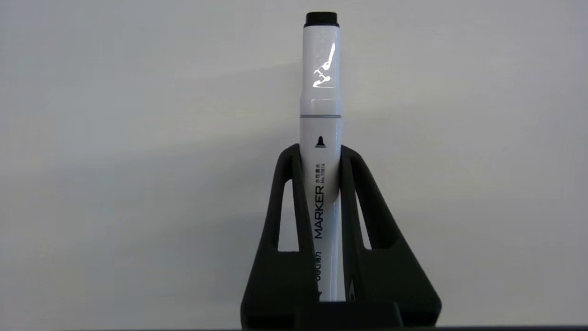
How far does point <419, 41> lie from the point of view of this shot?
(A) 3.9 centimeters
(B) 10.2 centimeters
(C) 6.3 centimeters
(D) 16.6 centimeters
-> (D)
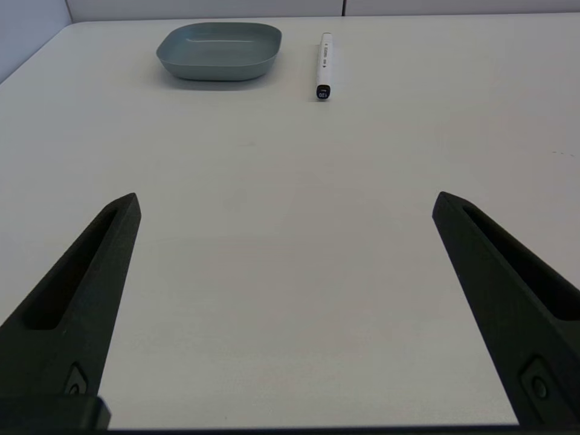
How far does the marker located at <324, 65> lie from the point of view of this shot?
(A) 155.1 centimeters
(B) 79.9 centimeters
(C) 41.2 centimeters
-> (C)
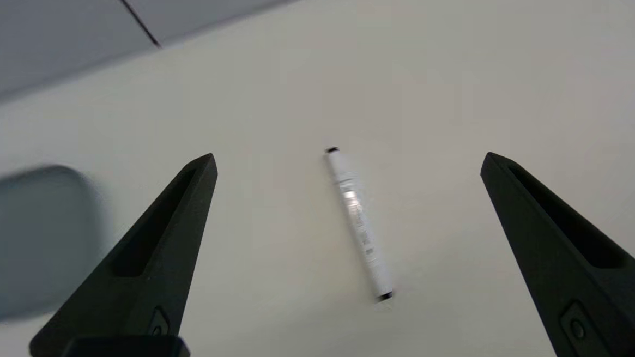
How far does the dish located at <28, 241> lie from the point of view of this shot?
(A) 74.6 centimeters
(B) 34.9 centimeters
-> (B)
